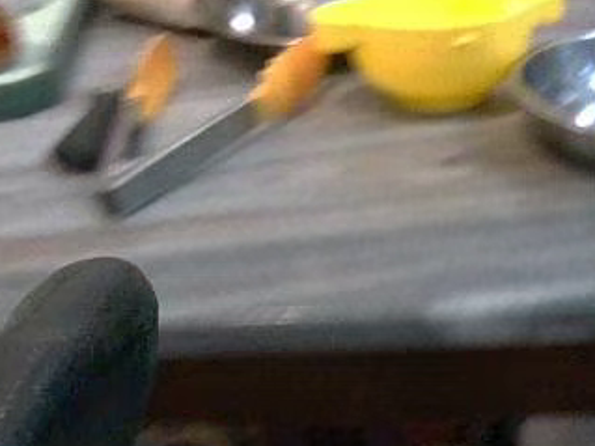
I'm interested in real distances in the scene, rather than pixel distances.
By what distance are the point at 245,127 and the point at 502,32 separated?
147 millimetres

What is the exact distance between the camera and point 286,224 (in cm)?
34.4

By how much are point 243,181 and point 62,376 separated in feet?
1.033

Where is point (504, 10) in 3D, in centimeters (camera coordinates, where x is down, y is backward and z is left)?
(-12.2, -43.1, -11.9)

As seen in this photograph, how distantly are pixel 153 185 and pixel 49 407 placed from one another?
1.028 ft

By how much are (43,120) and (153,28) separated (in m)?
0.183

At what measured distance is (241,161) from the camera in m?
0.406

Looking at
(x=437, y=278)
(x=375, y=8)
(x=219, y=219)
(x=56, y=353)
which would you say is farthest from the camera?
(x=375, y=8)

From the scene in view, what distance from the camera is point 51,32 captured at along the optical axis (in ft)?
1.990

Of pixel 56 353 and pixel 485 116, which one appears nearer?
pixel 56 353

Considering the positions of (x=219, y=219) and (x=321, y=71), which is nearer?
(x=219, y=219)

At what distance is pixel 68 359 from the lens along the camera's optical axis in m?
0.075

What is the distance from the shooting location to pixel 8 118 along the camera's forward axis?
0.502m

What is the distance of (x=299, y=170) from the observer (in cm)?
38.9

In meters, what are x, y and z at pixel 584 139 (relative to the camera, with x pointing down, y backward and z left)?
(-0.037, -0.323, -0.126)

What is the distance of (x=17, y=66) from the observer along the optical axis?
532 mm

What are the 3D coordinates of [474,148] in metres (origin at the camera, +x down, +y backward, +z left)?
(-0.038, -0.383, -0.091)

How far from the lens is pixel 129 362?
0.299 ft

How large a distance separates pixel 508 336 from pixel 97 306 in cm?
21.7

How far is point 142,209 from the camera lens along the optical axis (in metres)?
0.373

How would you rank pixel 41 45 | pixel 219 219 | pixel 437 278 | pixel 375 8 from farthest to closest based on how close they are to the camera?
pixel 41 45 → pixel 375 8 → pixel 219 219 → pixel 437 278

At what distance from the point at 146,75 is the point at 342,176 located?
181mm

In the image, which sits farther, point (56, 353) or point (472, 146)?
point (472, 146)
